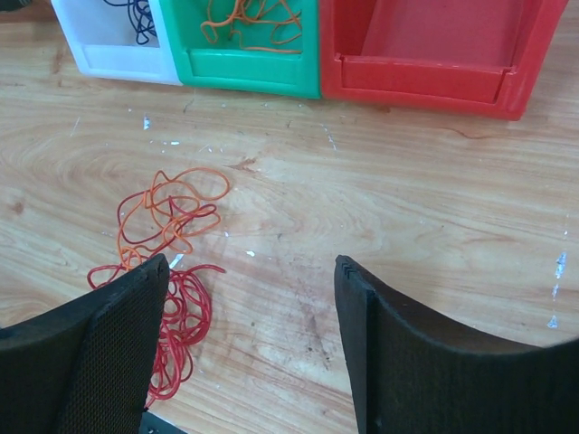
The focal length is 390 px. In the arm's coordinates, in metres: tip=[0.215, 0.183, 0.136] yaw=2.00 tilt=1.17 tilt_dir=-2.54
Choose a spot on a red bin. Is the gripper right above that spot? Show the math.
Red bin: pixel (400, 62)
Spot straight below the gripper: (330, 290)
Gap right in the image ~ 0.060 m
Gap up in the image ~ 0.128 m
Image right, in the arm's axes = (cos(yaw), sin(yaw)) = (cos(2.00), sin(2.00)) = (-0.416, 0.909)
Image up, in the arm's axes = (-sin(yaw), cos(yaw)) = (-0.909, -0.416)
Move = gap right * image right + gap up * image up = 0.060 * (-0.416, 0.909) + 0.128 * (-0.909, -0.416) = (-0.141, 0.001) m
Target = tip + move = (0.215, 0.183) + (-0.141, 0.001) = (0.074, 0.184) m
Length of the move = sqrt((-0.141)**2 + 0.001**2) = 0.141 m
Lined up (within 0.02 m)? 0.141 >= 0.02, so no
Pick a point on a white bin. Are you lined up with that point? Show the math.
White bin: pixel (99, 32)
Spot straight below the gripper: (330, 290)
Gap right in the image ~ -0.197 m
Gap up in the image ~ 0.238 m
Image right, in the arm's axes = (cos(yaw), sin(yaw)) = (cos(2.00), sin(2.00)) = (-0.416, 0.909)
Image up, in the arm's axes = (-sin(yaw), cos(yaw)) = (-0.909, -0.416)
Move = gap right * image right + gap up * image up = -0.197 * (-0.416, 0.909) + 0.238 * (-0.909, -0.416) = (-0.134, -0.278) m
Target = tip + move = (0.215, 0.183) + (-0.134, -0.278) = (0.081, -0.095) m
Length of the move = sqrt((-0.134)**2 + (-0.278)**2) = 0.309 m
Lined up (within 0.02 m)? 0.309 >= 0.02, so no
